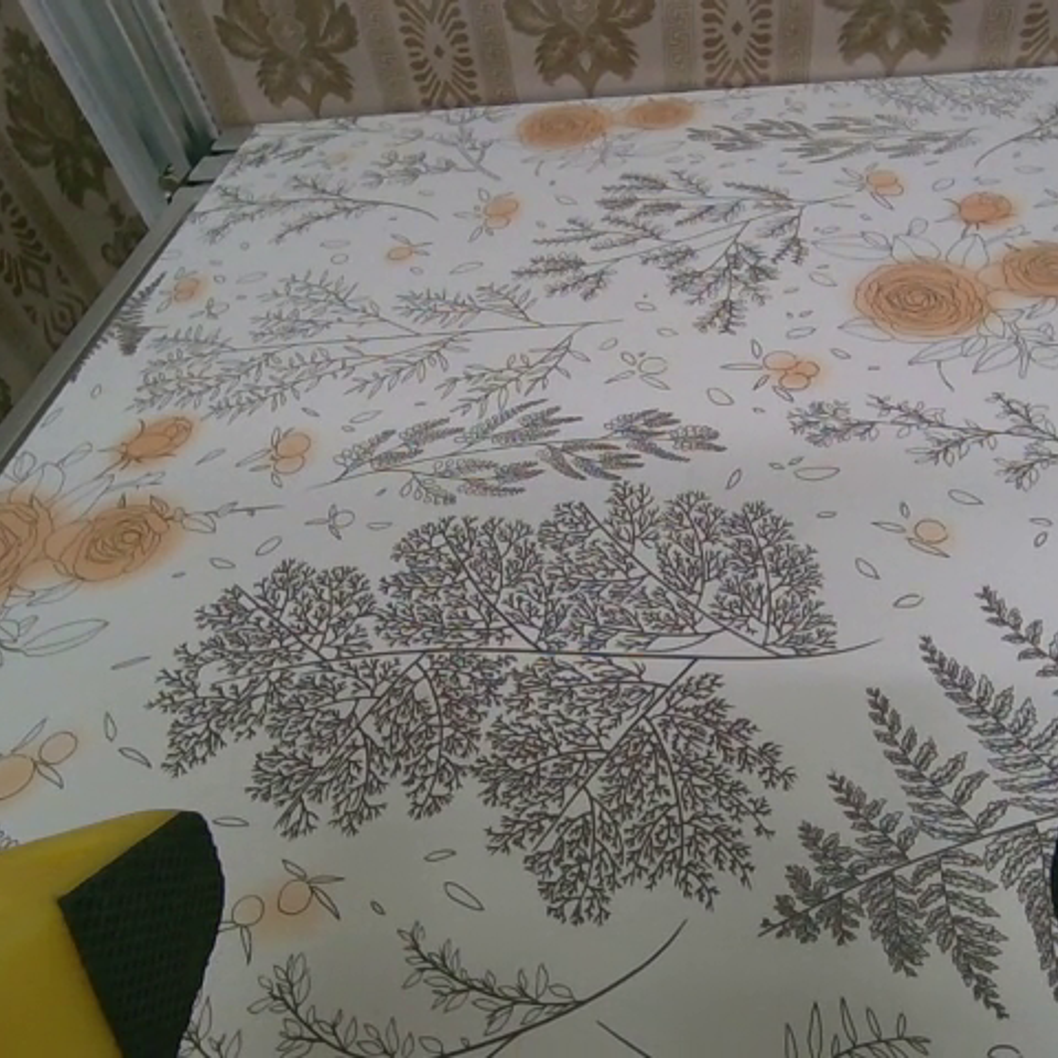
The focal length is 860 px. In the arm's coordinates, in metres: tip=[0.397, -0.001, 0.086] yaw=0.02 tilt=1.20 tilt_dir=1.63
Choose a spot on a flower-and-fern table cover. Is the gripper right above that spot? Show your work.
Flower-and-fern table cover: at (635, 538)
Spot straight below the gripper: (671, 1011)
Error right in the picture ≈ -0.004 m
Error up in the picture ≈ 0.105 m
Picture right, in the arm's axes = (cos(yaw), sin(yaw)) = (cos(0.02), sin(0.02)) = (1.000, 0.020)
Picture up, in the arm's axes = (-sin(yaw), cos(yaw)) = (-0.020, 1.000)
Move = error right * picture right + error up * picture up = -0.004 * (1.000, 0.020) + 0.105 * (-0.020, 1.000) = (-0.006, 0.105) m
Target = tip + move = (0.397, -0.001) + (-0.006, 0.105) = (0.391, 0.104) m
Length of the move = sqrt((-0.006)^2 + 0.105^2) = 0.105 m
Lined up (within 0.02 m)? 0.105 >= 0.02, so no
